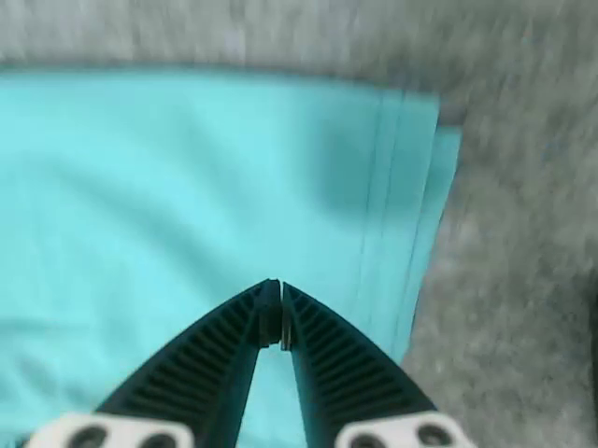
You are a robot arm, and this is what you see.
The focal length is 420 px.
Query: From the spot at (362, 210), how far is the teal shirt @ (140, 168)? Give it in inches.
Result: Approximately 3.4 in.
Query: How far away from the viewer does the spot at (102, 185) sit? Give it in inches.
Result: Approximately 6.3 in.
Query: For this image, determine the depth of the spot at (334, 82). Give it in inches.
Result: Approximately 5.9 in.
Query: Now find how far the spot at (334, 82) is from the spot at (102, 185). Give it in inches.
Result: Approximately 3.7 in.
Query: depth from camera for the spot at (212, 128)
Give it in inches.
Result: Approximately 6.1 in.
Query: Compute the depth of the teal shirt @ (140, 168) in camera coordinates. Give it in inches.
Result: Approximately 6.2 in.
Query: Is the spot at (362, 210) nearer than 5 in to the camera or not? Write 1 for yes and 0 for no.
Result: 0
